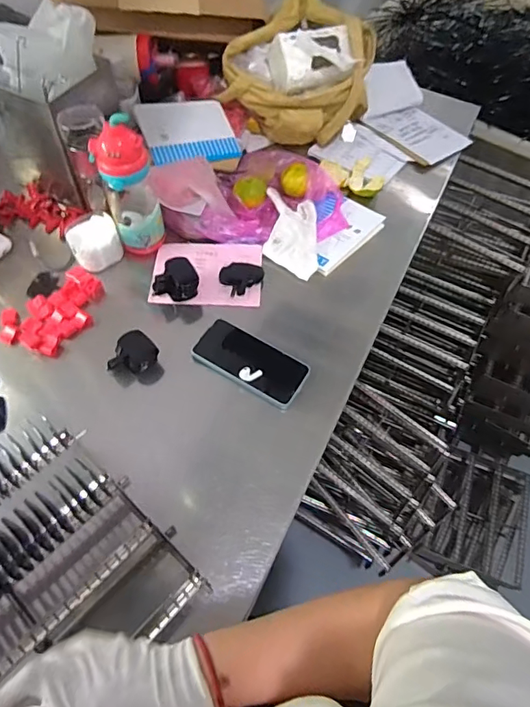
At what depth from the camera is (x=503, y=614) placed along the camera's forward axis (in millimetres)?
329

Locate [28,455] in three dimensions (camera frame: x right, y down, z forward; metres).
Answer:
(-0.269, 0.116, 0.547)

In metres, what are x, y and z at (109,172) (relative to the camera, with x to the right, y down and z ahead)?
(-0.219, -0.254, 0.676)

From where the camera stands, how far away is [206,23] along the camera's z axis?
89.6 centimetres

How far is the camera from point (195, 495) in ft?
3.521

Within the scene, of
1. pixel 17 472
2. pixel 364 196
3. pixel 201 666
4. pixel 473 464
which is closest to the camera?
pixel 201 666

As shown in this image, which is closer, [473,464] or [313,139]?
[313,139]

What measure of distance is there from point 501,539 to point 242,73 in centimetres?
128.3

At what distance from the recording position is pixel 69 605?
0.466 metres

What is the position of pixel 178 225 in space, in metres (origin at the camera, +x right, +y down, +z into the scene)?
(-0.146, -0.216, 0.809)

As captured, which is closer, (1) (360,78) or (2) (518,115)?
(1) (360,78)

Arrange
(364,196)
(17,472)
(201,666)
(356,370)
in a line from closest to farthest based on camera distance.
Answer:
(201,666) → (17,472) → (356,370) → (364,196)

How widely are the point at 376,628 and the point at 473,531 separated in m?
1.075

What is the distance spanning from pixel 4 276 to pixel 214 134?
0.448 meters

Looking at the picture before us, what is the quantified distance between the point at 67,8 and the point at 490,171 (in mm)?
979

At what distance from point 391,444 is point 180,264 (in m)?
0.712

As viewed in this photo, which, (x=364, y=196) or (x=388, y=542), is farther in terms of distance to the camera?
(x=388, y=542)

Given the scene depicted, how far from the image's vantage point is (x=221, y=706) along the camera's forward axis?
0.342 meters

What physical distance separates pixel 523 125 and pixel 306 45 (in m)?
0.695

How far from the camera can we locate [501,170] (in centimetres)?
117.7

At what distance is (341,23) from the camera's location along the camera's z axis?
0.899 metres

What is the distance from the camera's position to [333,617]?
376 mm

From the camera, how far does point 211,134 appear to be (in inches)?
34.94
